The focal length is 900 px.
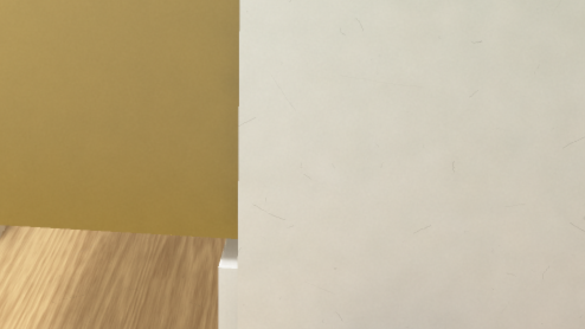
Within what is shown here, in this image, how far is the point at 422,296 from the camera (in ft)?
1.365

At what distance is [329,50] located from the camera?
37.1 cm

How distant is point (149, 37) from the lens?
395 mm

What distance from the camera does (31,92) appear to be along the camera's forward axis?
409mm

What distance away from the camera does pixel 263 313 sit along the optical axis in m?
0.425

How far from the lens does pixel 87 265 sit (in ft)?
2.457

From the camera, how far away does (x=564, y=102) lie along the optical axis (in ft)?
1.228

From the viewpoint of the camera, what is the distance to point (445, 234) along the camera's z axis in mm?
402
